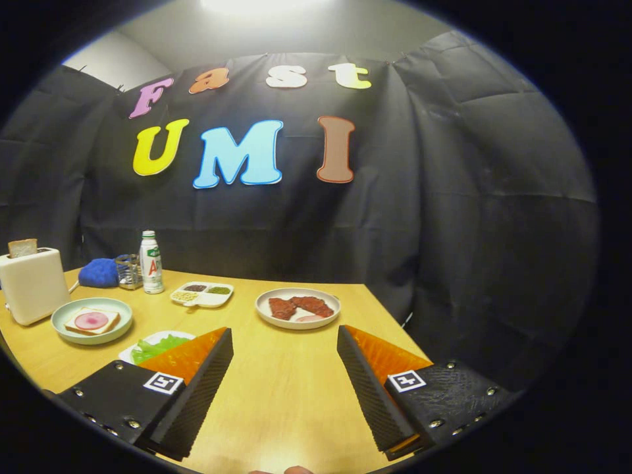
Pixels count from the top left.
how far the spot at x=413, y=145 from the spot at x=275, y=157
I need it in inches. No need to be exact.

19 in

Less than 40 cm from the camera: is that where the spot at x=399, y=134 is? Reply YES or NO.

NO

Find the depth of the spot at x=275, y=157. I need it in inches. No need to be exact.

26 in

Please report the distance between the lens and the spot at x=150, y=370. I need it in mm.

50 mm

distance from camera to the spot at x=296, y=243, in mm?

679 mm

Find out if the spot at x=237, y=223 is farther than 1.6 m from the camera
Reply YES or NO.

NO

